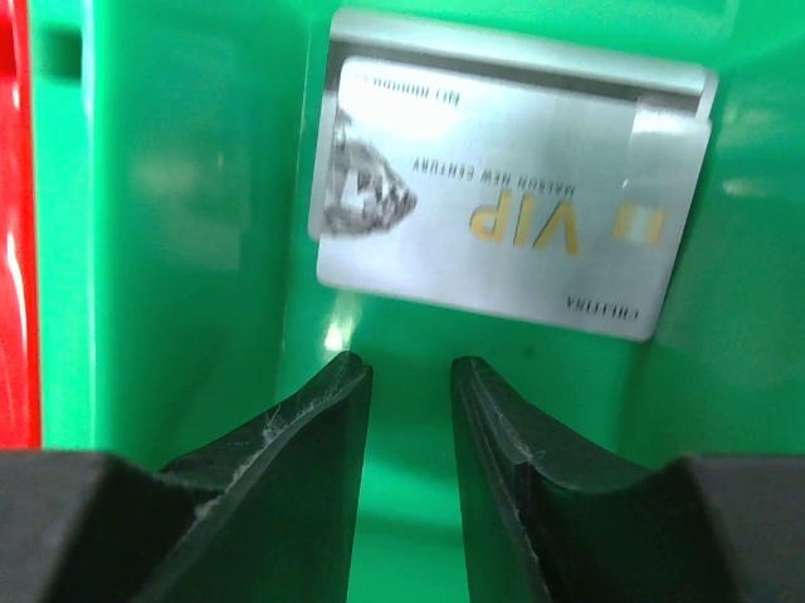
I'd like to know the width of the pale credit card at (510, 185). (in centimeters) 5.5cm
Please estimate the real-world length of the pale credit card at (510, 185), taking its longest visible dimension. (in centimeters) 8.6cm
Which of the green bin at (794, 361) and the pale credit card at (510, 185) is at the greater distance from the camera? the pale credit card
